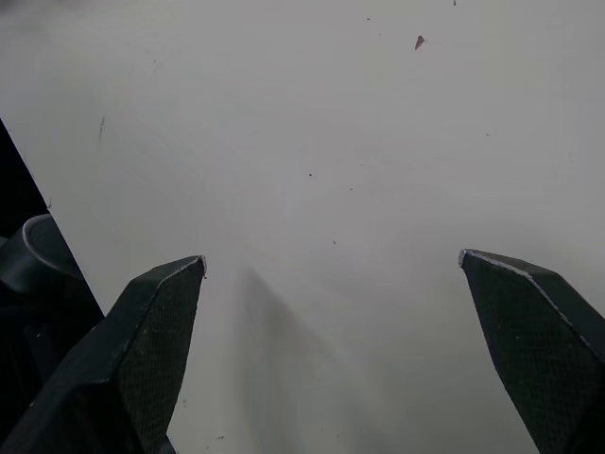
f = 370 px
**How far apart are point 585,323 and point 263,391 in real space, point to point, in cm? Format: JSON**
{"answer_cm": 9.0}

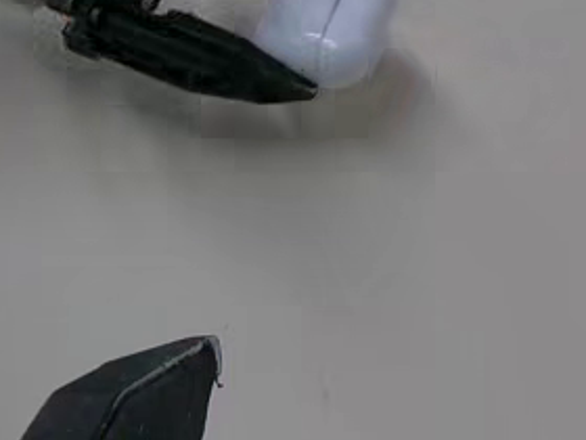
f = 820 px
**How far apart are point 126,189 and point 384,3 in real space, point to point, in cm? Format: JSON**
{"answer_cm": 11.3}

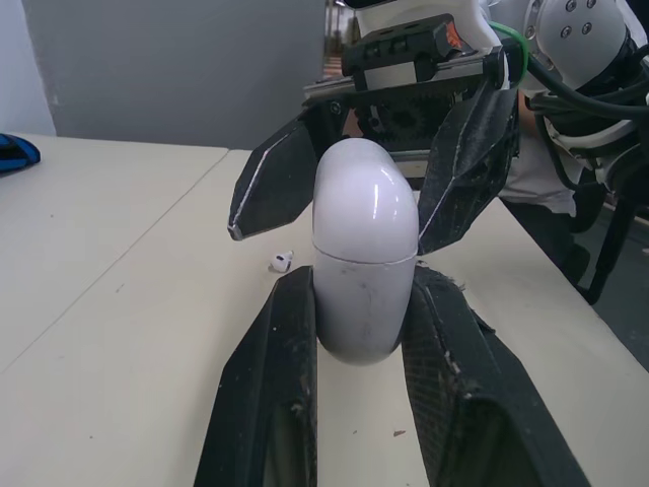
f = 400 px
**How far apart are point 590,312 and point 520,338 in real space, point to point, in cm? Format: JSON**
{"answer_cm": 7.3}

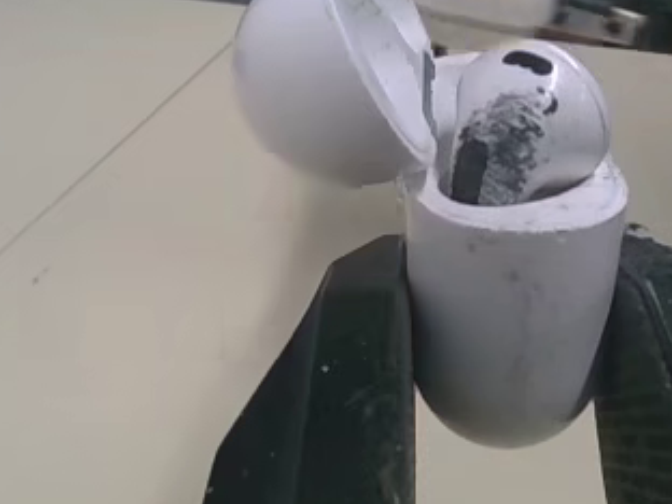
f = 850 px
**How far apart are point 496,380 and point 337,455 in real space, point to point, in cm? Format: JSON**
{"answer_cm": 2.1}

